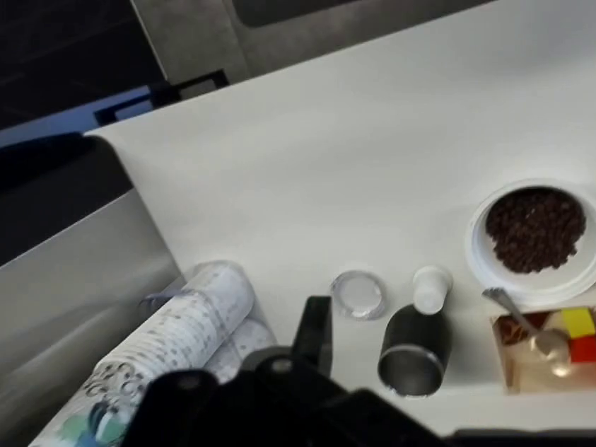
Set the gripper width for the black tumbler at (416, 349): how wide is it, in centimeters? 7.6 cm
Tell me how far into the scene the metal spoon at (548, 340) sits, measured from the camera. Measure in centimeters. 59.0 cm
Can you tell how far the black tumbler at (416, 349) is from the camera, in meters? 0.589 m
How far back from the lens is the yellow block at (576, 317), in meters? 0.577 m
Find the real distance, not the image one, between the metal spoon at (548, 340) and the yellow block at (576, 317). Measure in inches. 1.6 in
